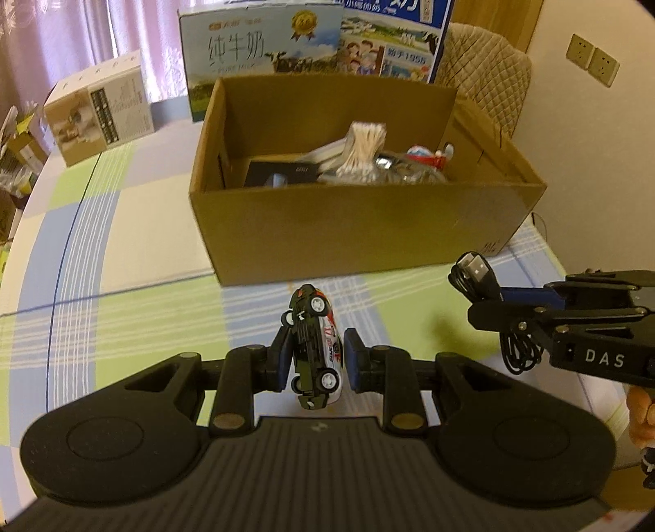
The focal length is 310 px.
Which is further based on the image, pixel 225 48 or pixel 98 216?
pixel 225 48

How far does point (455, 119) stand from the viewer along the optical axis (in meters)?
0.38

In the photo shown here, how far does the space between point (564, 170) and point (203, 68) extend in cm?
95.4

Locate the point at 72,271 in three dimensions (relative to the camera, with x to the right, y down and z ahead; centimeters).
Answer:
(-30.2, 1.4, 28.3)

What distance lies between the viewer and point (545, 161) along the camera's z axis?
719 mm

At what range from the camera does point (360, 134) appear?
0.34 metres

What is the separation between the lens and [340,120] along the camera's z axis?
0.39 metres

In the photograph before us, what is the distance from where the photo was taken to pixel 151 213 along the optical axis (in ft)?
1.13

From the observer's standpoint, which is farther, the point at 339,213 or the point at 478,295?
the point at 339,213

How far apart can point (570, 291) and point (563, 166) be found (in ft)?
2.64

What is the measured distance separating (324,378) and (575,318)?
0.418 feet

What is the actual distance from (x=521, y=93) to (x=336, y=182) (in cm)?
82.0

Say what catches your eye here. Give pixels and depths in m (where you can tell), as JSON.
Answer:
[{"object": "checked cloth", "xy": [123, 295], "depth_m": 0.278}, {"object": "cable", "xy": [477, 272]}, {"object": "open cardboard box", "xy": [360, 242], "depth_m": 0.266}, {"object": "small white carton", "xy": [98, 111], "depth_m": 0.350}]

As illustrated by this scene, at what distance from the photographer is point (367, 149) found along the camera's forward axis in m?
0.33

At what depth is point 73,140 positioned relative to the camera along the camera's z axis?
0.35m

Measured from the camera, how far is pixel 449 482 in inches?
1.59

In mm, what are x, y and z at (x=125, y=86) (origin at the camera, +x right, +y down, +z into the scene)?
(-304, -272, 350)

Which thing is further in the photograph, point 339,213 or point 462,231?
point 462,231
